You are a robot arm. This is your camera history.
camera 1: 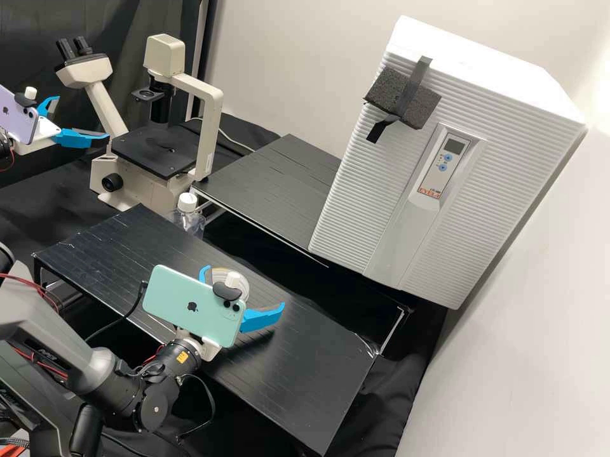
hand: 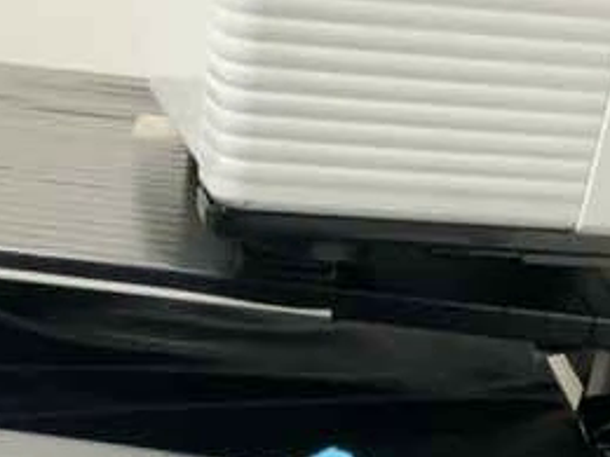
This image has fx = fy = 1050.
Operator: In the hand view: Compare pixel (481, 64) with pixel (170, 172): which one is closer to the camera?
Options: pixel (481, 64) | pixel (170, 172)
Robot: pixel (481, 64)
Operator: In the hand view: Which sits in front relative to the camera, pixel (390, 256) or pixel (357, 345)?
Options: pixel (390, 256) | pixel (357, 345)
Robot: pixel (390, 256)
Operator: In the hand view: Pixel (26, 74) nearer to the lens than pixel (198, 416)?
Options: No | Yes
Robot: No
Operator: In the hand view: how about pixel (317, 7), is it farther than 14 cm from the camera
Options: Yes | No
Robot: Yes
